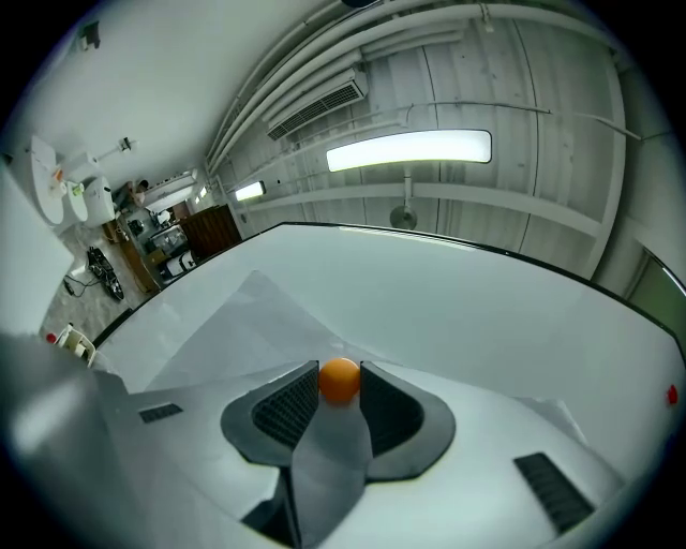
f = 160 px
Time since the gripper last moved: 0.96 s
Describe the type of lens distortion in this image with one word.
fisheye
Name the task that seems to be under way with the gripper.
gripping a small orange ball
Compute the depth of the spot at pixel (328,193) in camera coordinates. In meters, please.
About 1.548 m
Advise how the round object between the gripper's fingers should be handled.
grip gently so it doesn't roll away
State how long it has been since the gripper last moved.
The gripper last moved 0.96 s ago.
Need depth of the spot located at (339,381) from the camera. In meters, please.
About 0.098 m
